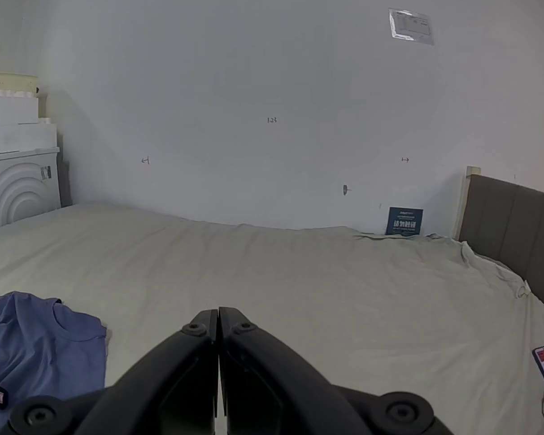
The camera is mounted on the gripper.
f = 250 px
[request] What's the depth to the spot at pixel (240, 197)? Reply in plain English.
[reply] From where the picture was taken, the spot at pixel (240, 197) is about 115.8 centimetres away.
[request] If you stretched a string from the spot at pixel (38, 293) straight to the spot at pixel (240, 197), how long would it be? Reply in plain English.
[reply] The 3D distance between the spot at pixel (38, 293) and the spot at pixel (240, 197) comes to 89.4 centimetres.
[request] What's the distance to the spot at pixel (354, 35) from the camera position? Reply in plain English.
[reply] Looking through the camera, the spot at pixel (354, 35) is about 90.7 centimetres away.
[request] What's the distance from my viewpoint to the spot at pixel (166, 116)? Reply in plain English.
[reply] The distance from the camera to the spot at pixel (166, 116) is 109.1 centimetres.
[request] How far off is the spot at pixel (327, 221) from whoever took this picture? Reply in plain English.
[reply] Seen from the camera, the spot at pixel (327, 221) lies at a depth of 114.3 centimetres.
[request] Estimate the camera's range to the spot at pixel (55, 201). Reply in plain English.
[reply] The depth at the spot at pixel (55, 201) is 110.8 centimetres.
